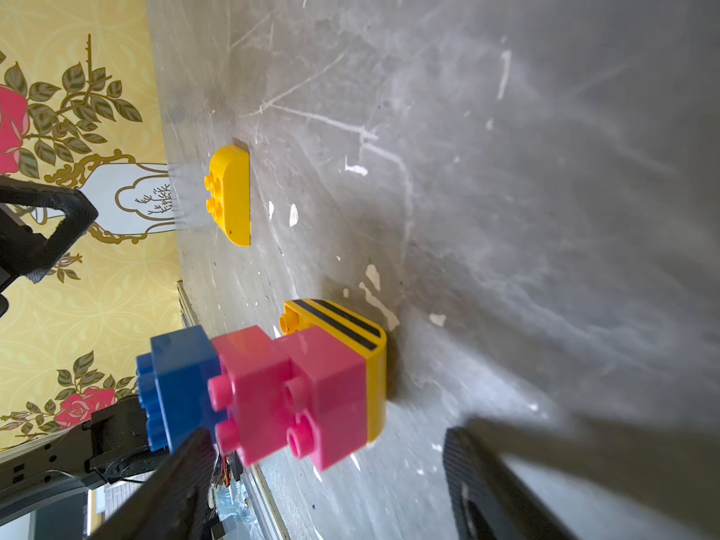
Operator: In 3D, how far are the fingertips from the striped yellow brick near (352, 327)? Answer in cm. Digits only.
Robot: 3.9
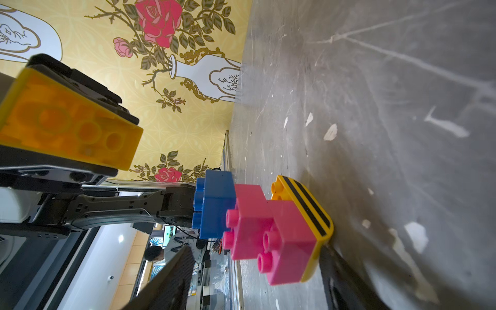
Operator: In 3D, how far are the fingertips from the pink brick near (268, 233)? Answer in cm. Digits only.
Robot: 2.5
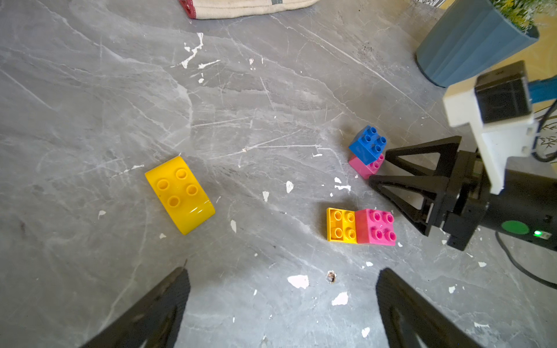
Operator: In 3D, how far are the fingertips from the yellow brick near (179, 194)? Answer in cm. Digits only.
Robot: 11.4
